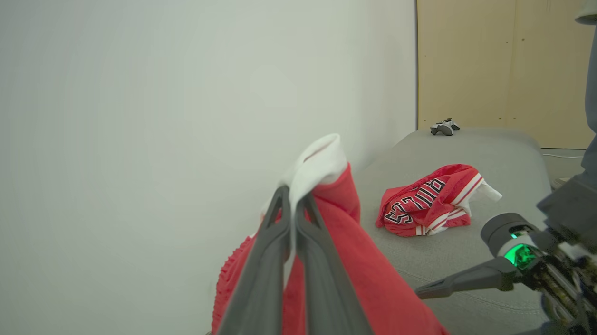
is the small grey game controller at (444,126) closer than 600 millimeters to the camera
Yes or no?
no

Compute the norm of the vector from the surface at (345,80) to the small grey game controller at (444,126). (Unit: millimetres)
535 millimeters

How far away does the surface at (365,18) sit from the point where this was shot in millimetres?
1242 millimeters

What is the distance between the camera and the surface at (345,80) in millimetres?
1164 millimeters

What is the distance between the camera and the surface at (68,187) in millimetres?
470 millimeters

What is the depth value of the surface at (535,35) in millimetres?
1476 millimeters

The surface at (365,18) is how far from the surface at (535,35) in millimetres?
1252 millimeters

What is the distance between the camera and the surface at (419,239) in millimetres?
510 millimeters

